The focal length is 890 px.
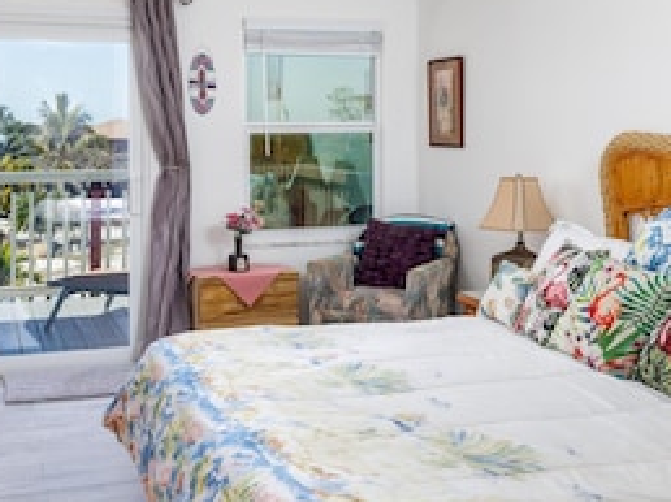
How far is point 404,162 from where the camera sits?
5.98 metres

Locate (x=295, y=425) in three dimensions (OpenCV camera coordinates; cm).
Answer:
(-11, 46, 234)

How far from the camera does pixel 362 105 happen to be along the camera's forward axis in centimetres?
590

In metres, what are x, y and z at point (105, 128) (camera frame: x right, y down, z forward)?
(-1.39, -0.73, 5.20)

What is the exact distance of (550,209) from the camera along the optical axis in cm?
469

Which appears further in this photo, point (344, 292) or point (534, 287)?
point (344, 292)

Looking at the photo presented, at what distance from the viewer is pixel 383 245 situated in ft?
17.7

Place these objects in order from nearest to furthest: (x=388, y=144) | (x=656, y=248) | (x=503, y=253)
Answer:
1. (x=656, y=248)
2. (x=503, y=253)
3. (x=388, y=144)

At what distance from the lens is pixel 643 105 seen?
13.5 ft

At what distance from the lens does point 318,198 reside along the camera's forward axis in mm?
5849

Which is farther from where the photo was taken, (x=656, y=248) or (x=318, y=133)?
(x=318, y=133)

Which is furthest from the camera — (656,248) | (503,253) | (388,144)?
(388,144)

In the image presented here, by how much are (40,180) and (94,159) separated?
1.14 ft

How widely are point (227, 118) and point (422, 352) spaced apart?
274 cm

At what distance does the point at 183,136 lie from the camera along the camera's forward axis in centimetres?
520

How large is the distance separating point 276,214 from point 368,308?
1023 mm

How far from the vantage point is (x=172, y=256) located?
521 centimetres

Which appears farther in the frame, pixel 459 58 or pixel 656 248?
pixel 459 58

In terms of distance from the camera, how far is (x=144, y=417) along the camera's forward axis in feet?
9.29

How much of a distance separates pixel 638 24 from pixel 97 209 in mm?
3054

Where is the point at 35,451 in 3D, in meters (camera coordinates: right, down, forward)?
(-1.34, 0.89, 3.81)

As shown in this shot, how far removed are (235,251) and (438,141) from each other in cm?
145

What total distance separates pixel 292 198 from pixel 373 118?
2.50 ft
